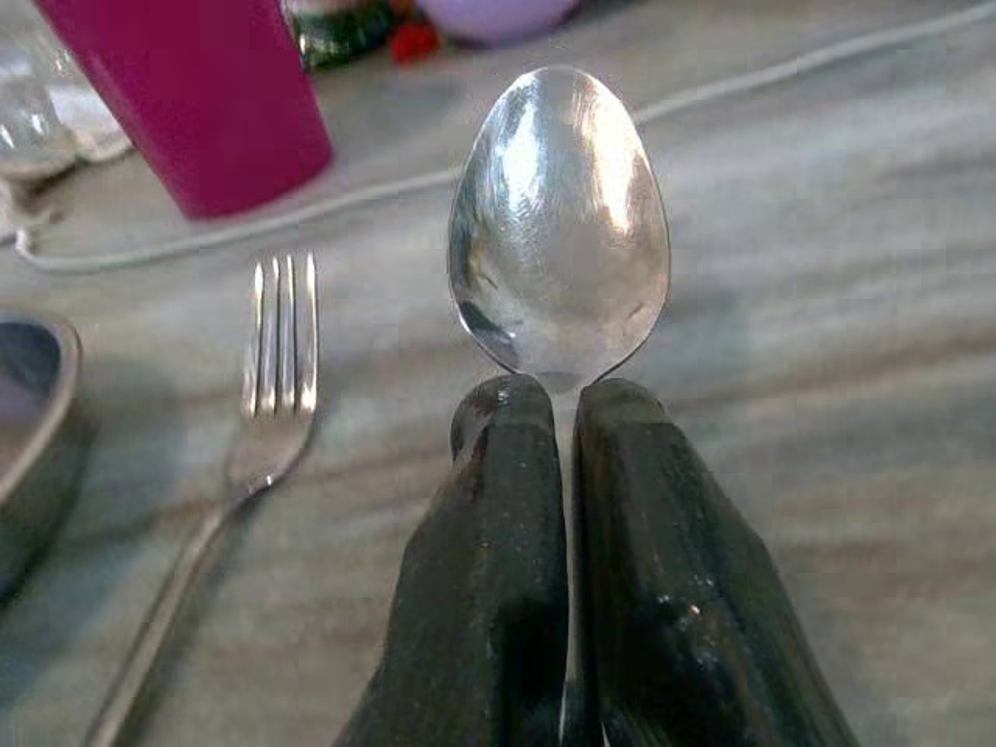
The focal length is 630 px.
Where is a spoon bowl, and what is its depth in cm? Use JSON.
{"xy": [559, 220], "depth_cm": 12.0}
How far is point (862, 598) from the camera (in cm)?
9.5
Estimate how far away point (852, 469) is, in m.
0.11
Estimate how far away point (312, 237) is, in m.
0.25
